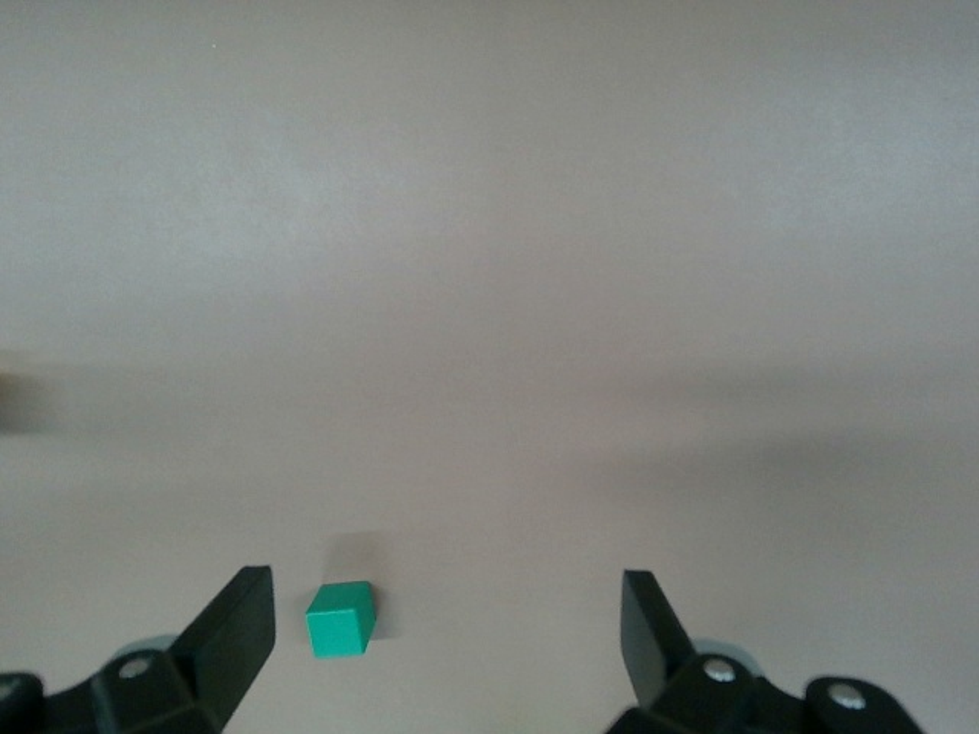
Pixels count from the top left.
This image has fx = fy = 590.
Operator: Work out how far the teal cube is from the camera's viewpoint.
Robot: About 540mm.
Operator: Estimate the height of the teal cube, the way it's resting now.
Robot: About 53mm.
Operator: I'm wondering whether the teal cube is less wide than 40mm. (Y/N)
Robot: N.
